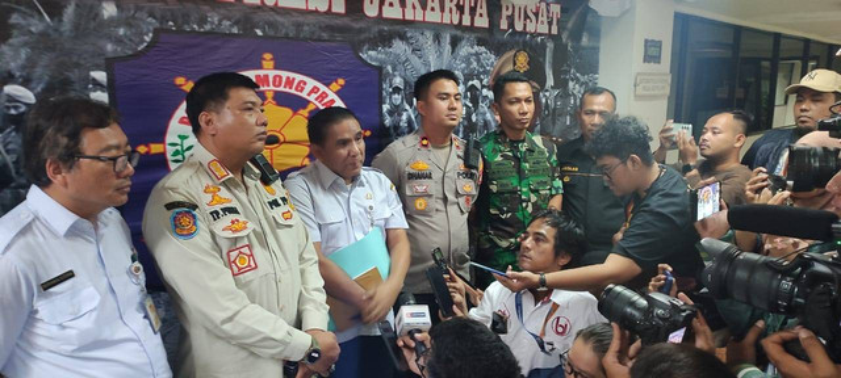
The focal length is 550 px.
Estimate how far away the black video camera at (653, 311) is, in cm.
151.3
